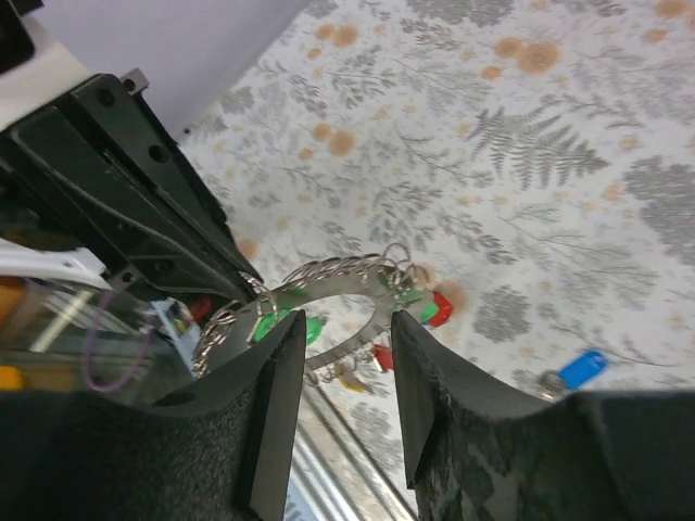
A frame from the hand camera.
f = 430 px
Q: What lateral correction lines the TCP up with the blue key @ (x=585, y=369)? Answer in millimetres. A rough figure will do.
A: 225 mm to the right to line up with the blue key @ (x=585, y=369).
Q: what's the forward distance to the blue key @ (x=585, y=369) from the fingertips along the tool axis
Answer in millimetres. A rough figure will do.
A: 103 mm in the pointing direction.
